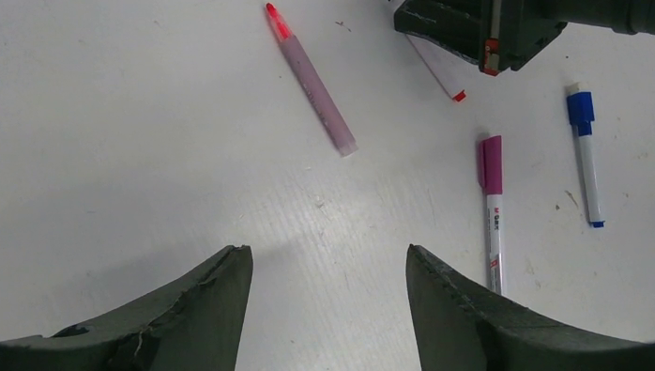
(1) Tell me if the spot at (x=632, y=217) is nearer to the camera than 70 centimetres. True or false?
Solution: true
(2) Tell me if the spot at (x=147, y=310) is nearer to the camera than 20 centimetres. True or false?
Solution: true
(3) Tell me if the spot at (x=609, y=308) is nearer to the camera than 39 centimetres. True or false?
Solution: true
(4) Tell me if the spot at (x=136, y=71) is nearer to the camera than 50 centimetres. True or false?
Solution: true
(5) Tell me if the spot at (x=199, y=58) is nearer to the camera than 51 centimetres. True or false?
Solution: true
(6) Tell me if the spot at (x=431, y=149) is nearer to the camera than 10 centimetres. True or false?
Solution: false
